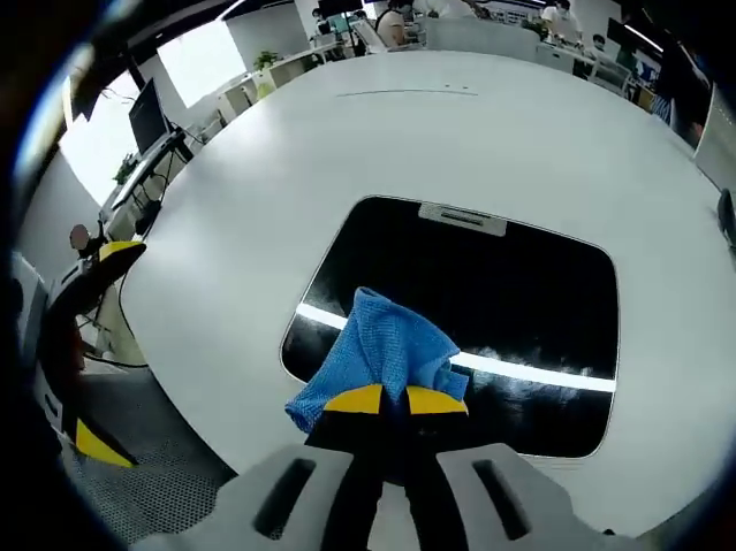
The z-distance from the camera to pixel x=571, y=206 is 0.165 meters.
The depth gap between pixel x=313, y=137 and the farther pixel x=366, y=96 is 0.065 meters.
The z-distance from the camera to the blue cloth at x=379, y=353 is 0.112 meters.
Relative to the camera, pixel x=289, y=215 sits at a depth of 0.238 meters.
